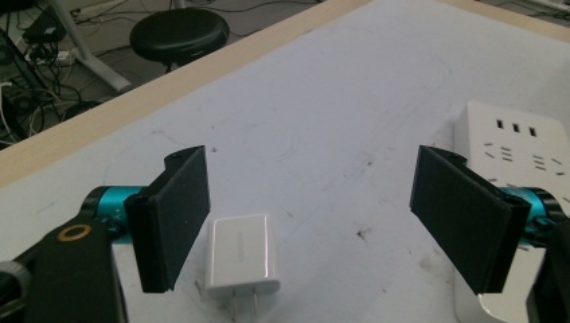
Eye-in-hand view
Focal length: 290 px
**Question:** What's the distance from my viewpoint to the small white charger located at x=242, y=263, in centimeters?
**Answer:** Somewhere near 18.6 cm.

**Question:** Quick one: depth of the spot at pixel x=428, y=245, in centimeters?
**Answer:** 22.6 cm or so.

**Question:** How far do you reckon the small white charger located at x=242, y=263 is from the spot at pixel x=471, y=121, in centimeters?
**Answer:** Best guess: 24.6 cm.

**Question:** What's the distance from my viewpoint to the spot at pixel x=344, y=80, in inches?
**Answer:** The camera is 14.4 in from the spot at pixel x=344, y=80.

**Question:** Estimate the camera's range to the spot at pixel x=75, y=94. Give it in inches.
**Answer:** Approximately 52.2 in.

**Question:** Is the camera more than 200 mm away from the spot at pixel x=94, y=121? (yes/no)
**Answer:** yes

